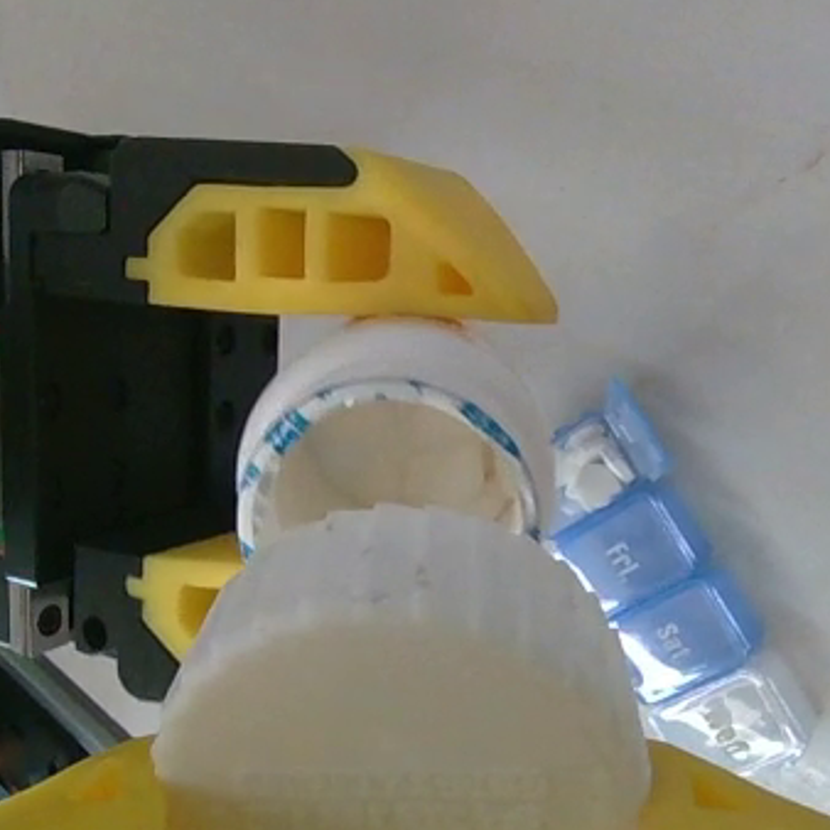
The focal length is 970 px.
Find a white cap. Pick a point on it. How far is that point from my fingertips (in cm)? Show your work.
Where the fingertips would meet: pixel (411, 796), depth ≈ 9.4 cm
White cap: pixel (399, 752), depth ≈ 7.4 cm
Forward = object depth - fingertip depth = 7.4 - 9.4 = -2.0 cm
Right of the fingertips ≈ -0.1 cm
Down from the fingertips ≈ -1.0 cm
Total distance = sqrt(forward^2 + right^2 + down^2) = sqrt((-2.0)^2 + (-0.1)^2 + (-1.0)^2) = 2.2 cm
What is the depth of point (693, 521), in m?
0.29
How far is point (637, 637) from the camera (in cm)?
28.8
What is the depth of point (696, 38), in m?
0.27
